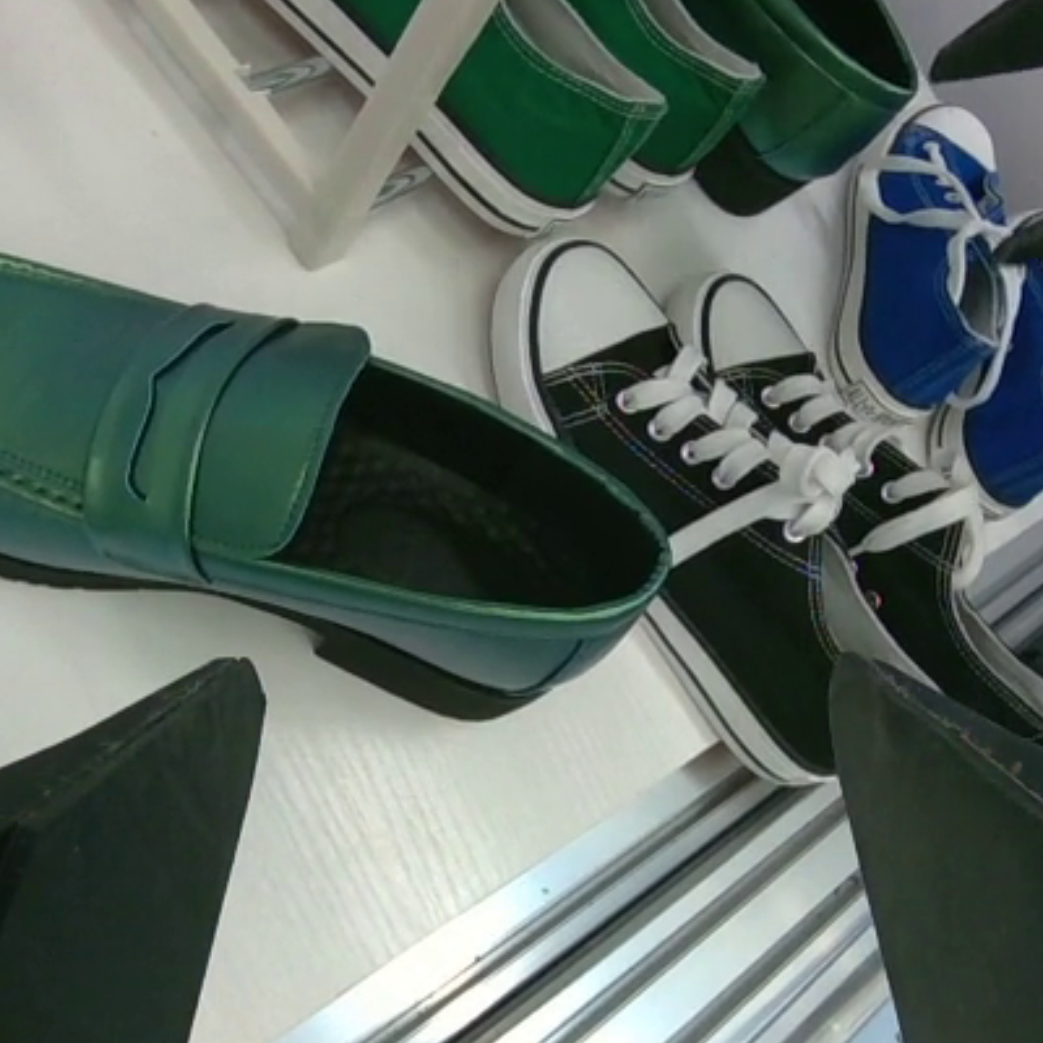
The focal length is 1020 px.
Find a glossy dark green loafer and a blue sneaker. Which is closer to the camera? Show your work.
Glossy dark green loafer: at (37, 421), depth ≈ 27.3 cm
Blue sneaker: at (929, 303), depth ≈ 51.1 cm
Compare the depths: 27.3 < 51.1
Closer: glossy dark green loafer
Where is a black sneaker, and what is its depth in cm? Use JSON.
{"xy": [913, 525], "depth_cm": 41.6}
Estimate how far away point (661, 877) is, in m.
0.400
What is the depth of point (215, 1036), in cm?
30.1
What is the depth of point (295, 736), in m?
0.341
